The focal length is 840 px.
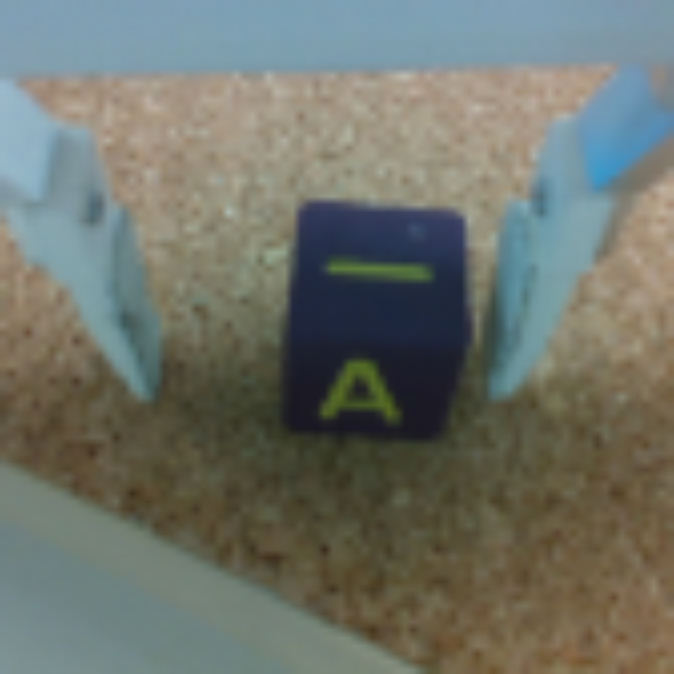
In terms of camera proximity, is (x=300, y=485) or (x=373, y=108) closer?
(x=300, y=485)

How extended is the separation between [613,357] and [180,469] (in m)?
0.10

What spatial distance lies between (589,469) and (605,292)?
0.05m

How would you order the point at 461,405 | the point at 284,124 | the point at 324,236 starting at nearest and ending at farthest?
the point at 324,236
the point at 461,405
the point at 284,124

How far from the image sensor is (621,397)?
19.5cm

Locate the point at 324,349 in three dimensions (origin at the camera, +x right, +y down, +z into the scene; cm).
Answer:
(-0.4, 0.2, 14.9)

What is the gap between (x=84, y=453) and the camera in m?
0.18

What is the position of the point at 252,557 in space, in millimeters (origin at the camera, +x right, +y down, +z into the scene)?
(-19, 44, 170)

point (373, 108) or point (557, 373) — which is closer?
point (557, 373)

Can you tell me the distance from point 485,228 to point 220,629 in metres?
0.12

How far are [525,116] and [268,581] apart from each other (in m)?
0.15

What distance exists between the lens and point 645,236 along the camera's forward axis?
221 mm

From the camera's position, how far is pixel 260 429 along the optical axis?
7.24 inches

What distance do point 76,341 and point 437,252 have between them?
8.9 cm

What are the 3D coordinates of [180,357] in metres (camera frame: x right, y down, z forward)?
(-0.037, 0.004, 0.191)

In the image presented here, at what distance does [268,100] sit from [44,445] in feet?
0.37

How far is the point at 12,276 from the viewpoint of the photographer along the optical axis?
201 millimetres

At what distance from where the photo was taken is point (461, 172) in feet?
0.74

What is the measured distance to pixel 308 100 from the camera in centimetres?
23.7

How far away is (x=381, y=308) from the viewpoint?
0.486ft

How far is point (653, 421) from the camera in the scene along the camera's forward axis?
7.57 inches

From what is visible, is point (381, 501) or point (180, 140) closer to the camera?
point (381, 501)

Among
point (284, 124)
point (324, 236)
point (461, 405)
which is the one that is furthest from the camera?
point (284, 124)
